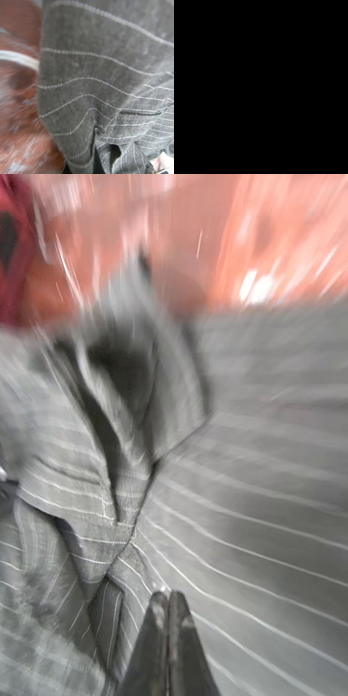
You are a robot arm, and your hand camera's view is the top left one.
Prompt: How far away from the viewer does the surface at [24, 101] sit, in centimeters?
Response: around 7.6 centimeters

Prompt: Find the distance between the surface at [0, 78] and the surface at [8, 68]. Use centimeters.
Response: around 0.9 centimeters

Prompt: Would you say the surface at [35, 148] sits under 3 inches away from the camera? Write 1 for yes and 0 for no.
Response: 0

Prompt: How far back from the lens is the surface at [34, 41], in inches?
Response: around 2.6 inches

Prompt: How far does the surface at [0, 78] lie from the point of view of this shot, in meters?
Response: around 0.064 meters

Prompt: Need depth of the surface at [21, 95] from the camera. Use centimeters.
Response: around 7.4 centimeters

